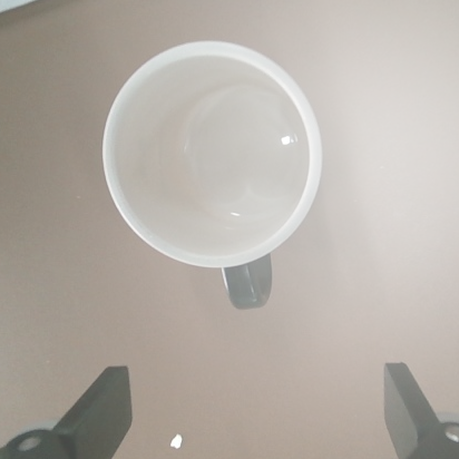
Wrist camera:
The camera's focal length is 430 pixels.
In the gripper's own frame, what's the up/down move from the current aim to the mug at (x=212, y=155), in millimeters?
A correction of 83 mm up.
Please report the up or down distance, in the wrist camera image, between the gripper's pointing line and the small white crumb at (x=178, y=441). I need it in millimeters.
115 mm down relative to the gripper axis.
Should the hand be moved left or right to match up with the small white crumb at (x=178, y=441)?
The small white crumb at (x=178, y=441)? left.
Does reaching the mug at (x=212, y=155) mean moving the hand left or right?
The answer is left.
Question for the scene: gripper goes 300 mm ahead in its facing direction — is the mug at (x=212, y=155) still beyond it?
no
